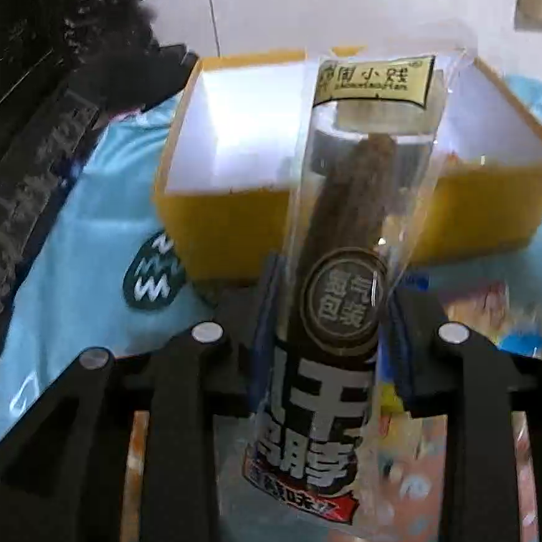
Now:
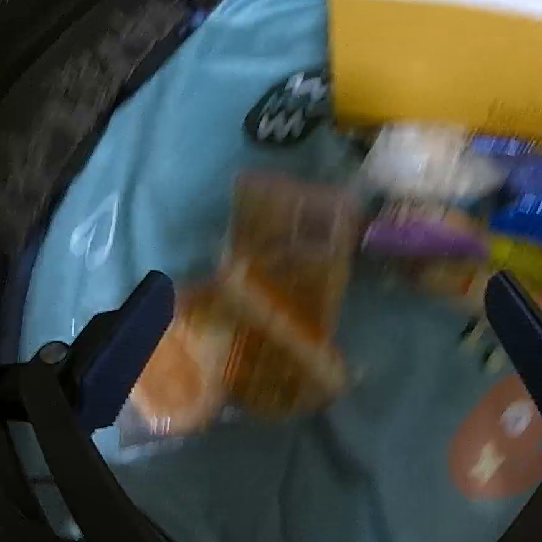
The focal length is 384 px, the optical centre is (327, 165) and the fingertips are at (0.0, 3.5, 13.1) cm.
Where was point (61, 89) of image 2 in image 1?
out of view
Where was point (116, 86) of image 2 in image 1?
[12, 269]
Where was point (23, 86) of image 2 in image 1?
out of view
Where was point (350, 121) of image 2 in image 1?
[206, 284]
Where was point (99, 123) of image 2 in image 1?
[7, 305]
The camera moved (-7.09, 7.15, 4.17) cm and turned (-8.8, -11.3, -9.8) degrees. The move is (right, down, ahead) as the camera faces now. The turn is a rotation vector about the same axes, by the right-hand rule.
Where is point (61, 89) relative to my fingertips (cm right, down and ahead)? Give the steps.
Same point in image 1: out of view, so can't triangulate
Estimated depth ~ 23.8 cm
Right of the camera ~ -20.3 cm
Down from the camera ~ -5.8 cm
Offset = (right, down, depth) - fingertips = (-20.3, -5.8, 23.8) - (0.0, 3.5, 13.1) = (-20.3, -9.3, 10.7) cm
Between the fingers? no
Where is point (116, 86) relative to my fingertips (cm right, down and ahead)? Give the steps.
Same point in image 1: (12, 269)
Lens distortion: too large to triangulate
Estimated depth ~ 27.7 cm
Right of the camera ~ -17.3 cm
Down from the camera ~ -6.4 cm
Offset = (right, down, depth) - fingertips = (-17.3, -6.4, 27.7) - (0.0, 3.5, 13.1) = (-17.3, -9.9, 14.6) cm
Between the fingers? no
